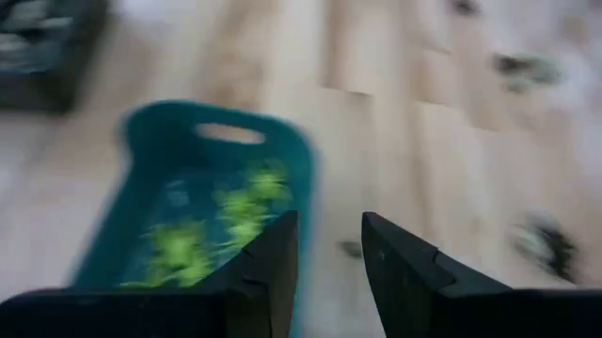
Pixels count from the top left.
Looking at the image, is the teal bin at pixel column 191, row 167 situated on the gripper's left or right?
My answer: left.

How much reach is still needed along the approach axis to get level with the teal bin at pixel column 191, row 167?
8.8 centimeters in the pointing direction.

